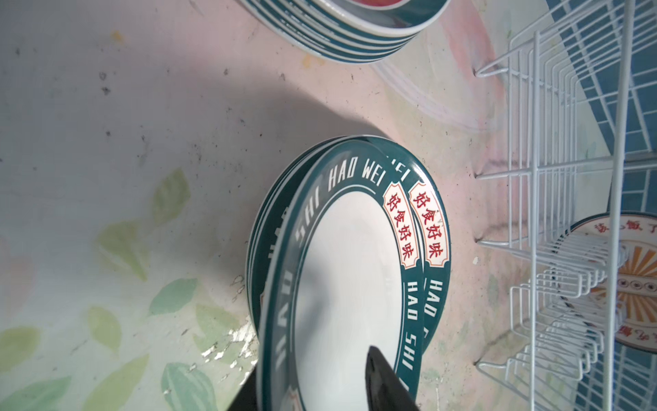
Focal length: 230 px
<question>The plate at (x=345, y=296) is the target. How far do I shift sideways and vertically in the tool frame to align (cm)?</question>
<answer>1.9 cm to the right, 2.1 cm down.</answer>
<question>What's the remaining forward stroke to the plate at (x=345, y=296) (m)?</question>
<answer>0.056 m.</answer>
